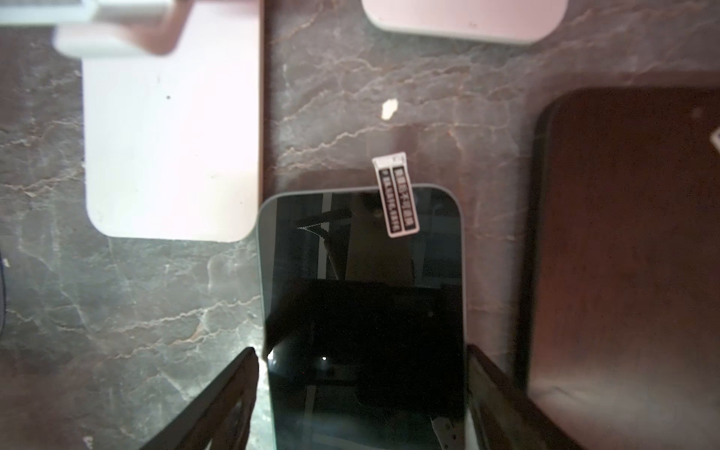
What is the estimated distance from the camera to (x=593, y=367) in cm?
8.6

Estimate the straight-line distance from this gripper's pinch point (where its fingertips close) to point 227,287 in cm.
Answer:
5.6

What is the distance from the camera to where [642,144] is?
8.0 centimetres

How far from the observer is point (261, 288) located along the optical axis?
0.300ft

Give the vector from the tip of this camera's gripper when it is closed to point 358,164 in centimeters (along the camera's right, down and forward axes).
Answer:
(0.2, -6.9, 0.1)

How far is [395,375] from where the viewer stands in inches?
3.51

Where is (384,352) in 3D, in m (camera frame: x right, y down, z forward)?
(0.010, 0.044, 0.089)

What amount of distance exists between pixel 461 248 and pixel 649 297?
6.3cm

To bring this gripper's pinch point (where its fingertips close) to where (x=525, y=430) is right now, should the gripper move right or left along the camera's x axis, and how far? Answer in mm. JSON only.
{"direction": "right", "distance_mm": 41}

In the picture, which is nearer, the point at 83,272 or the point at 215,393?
the point at 215,393

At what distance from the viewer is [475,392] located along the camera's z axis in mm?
84

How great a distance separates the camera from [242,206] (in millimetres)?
92

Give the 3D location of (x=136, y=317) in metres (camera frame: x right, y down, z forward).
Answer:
(-0.091, 0.039, 0.105)

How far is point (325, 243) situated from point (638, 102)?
0.108 m

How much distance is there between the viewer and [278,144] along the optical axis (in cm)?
9.6

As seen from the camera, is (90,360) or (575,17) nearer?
(575,17)

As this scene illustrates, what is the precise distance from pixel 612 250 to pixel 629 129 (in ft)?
0.119

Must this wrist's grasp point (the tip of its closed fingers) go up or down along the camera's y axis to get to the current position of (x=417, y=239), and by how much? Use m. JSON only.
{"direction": "up", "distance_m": 0.044}

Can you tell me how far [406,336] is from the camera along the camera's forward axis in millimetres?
88

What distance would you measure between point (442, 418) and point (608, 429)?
57 millimetres

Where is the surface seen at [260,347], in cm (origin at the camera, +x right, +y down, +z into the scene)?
(-3.8, 4.9, 10.2)

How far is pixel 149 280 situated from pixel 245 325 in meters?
0.044

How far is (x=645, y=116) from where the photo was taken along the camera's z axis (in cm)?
7.9
